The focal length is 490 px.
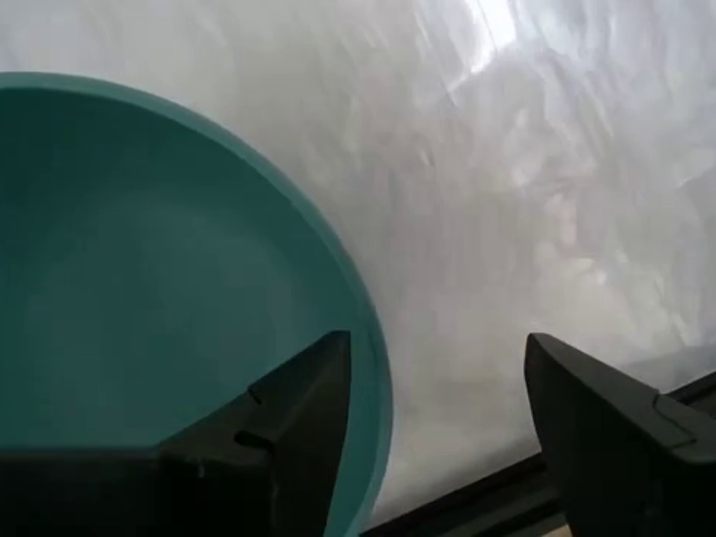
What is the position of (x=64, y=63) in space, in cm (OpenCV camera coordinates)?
(-9.7, -6.8, 16.7)

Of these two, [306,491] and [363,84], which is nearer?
[306,491]

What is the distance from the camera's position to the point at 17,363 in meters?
0.16

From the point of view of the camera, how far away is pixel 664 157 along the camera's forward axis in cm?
16.0

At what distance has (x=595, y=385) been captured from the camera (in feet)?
0.24

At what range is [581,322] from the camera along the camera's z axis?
0.17 meters

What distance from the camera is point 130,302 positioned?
16.6cm

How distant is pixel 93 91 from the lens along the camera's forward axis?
141 millimetres

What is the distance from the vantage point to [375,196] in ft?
0.55

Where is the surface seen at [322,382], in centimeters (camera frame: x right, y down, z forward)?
(-0.6, 1.9, 7.9)

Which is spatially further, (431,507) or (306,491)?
(431,507)

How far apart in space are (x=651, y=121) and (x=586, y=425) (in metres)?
0.13

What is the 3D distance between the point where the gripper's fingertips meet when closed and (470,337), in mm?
71

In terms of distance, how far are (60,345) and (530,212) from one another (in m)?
0.17

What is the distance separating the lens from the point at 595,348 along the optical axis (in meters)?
0.17

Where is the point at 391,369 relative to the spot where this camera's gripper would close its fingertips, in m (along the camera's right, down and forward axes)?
(-0.006, 0.018, 0.070)

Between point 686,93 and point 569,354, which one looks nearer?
point 569,354

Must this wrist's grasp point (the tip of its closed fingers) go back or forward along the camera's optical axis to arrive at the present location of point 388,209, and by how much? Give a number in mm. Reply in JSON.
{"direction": "forward", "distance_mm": 61}

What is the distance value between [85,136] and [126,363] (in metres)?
0.07

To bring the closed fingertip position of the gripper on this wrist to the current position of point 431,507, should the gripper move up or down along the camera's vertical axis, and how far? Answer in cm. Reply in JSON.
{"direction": "down", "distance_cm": 7.1}

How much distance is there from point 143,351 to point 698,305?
19.8 cm

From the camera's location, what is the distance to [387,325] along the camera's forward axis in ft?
0.58

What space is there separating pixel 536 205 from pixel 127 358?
15.0cm

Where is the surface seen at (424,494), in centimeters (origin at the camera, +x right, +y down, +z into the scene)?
(2.6, 8.8, 18.6)
